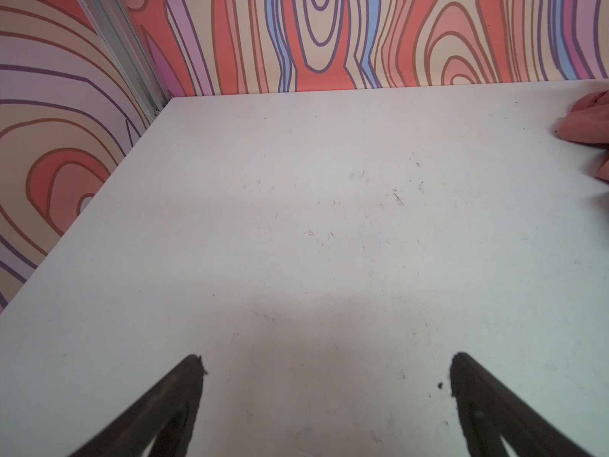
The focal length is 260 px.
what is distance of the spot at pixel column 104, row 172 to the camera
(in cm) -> Approximately 36.3 cm
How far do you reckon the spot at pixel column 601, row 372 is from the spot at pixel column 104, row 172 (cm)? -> Approximately 51.3 cm
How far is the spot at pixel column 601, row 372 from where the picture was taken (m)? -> Approximately 0.133 m
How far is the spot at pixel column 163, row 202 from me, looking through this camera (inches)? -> Approximately 10.4 in
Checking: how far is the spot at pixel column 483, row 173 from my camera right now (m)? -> Approximately 0.236 m
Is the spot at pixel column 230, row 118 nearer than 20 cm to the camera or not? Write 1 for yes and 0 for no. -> 0
